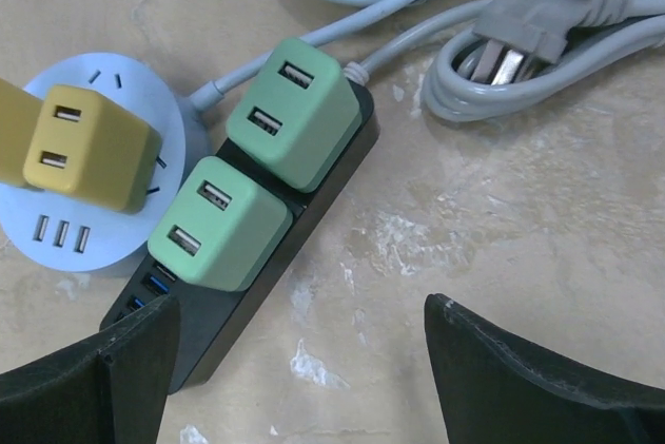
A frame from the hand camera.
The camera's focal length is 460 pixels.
To push the black power strip out of the shot without it ever being centred, should the camera turn right or left?
Answer:
right
After spinning the image half a turn, is the black power strip on the left-hand side?
Answer:
no
